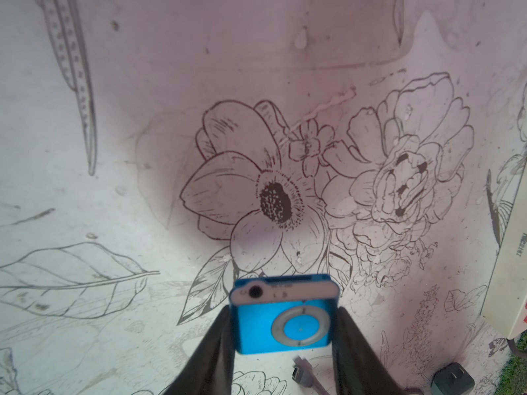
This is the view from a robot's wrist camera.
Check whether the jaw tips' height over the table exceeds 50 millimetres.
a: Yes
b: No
b: No

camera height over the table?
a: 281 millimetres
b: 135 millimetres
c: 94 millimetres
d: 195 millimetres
c: 94 millimetres

